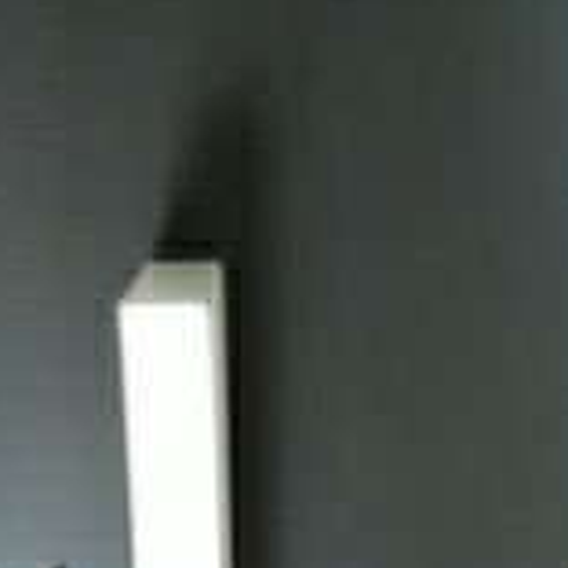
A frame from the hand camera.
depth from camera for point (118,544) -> ~17.0 centimetres
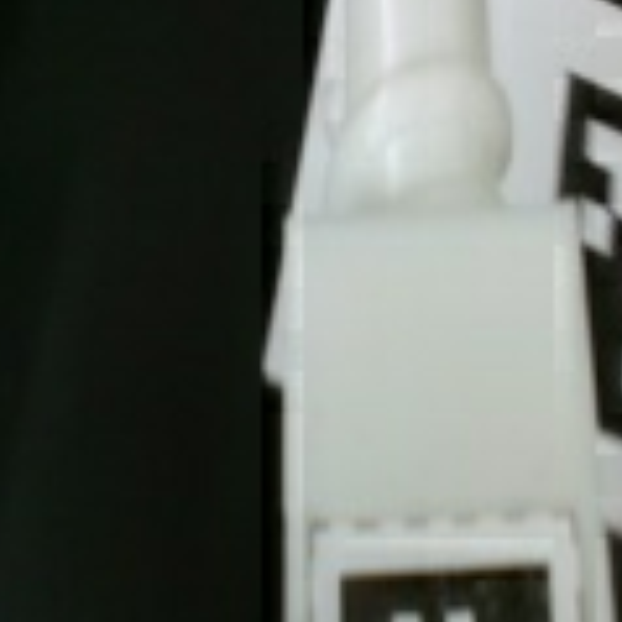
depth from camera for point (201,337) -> ~15.6 centimetres
